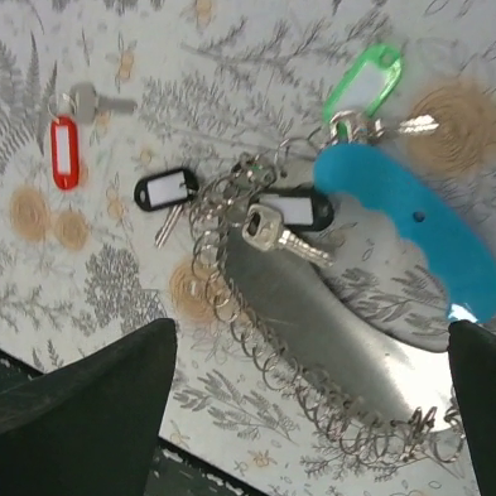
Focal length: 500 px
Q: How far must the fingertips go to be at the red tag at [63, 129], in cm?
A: about 25.8 centimetres
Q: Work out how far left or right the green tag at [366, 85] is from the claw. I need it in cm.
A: 2.6 centimetres right
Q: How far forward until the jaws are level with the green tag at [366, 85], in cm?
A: about 14.4 centimetres
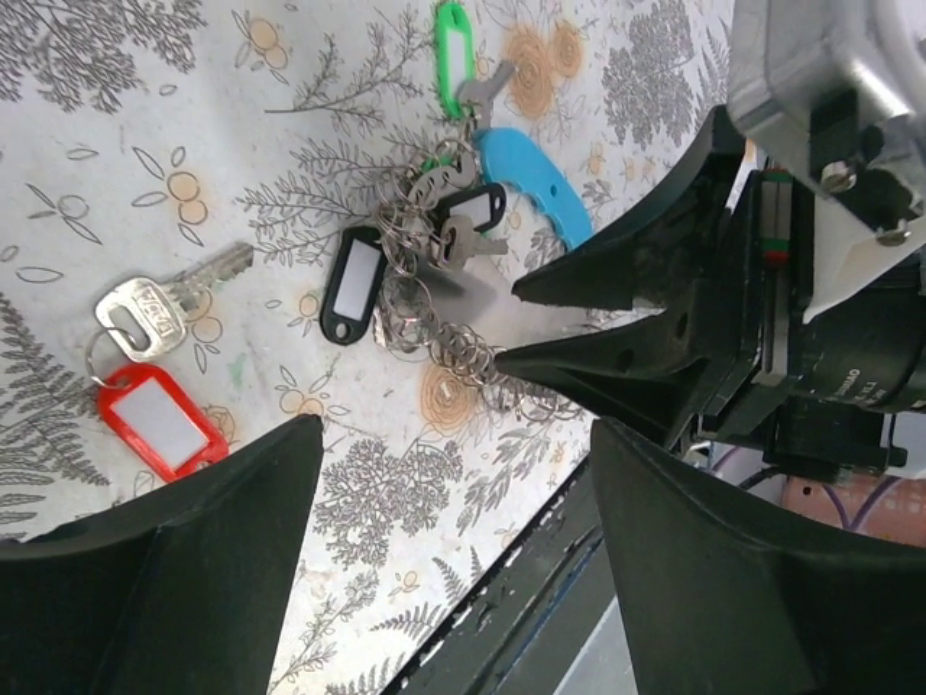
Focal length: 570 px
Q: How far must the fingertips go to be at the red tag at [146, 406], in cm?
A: about 9.6 centimetres
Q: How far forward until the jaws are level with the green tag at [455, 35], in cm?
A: about 19.1 centimetres
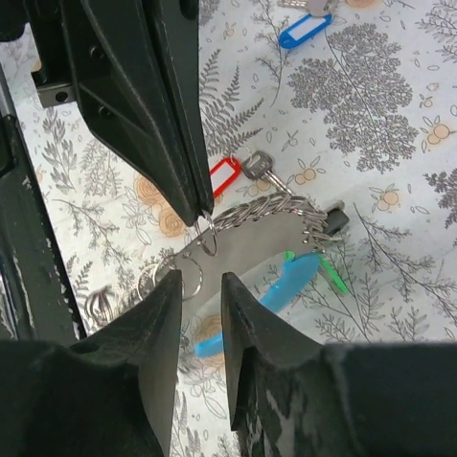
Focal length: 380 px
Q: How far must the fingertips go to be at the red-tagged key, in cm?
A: about 18.2 centimetres
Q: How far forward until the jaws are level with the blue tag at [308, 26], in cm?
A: about 25.8 centimetres
